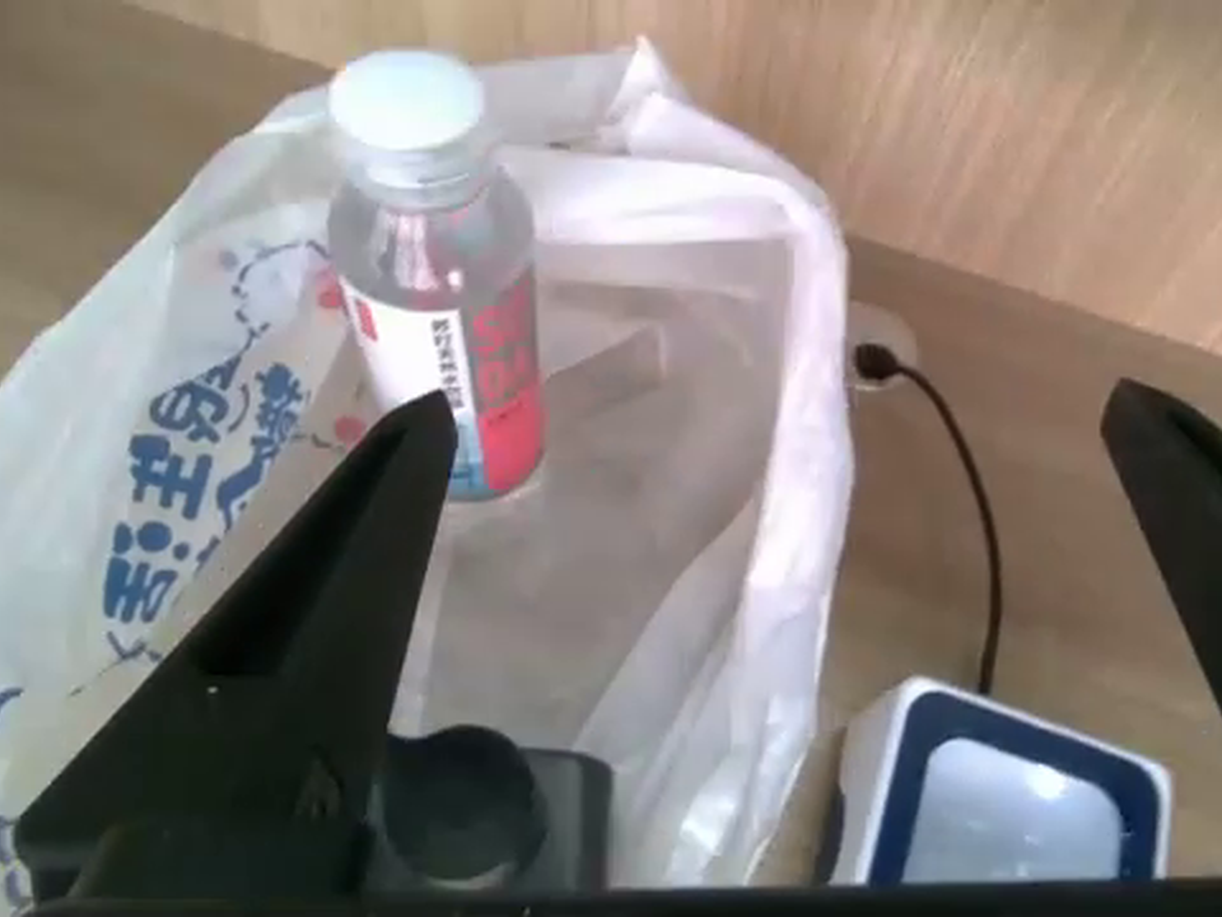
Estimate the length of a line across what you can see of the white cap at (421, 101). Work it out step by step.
True size ~ 3.5 cm
Edges: (329, 101), (482, 101)
Size in the image = 482 - 329 = 153 px
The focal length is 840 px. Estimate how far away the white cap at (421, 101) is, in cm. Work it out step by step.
Distance = focal length * true size / size in the image = 840 * 3.5 / 153 = 19.2 cm
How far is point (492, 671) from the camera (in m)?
0.30
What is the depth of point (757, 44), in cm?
35.7
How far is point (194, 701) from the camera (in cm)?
6.9
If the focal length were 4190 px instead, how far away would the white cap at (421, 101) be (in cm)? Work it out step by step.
Distance = focal length * true size / size in the image = 4190 * 3.5 / 153 = 95.8 cm
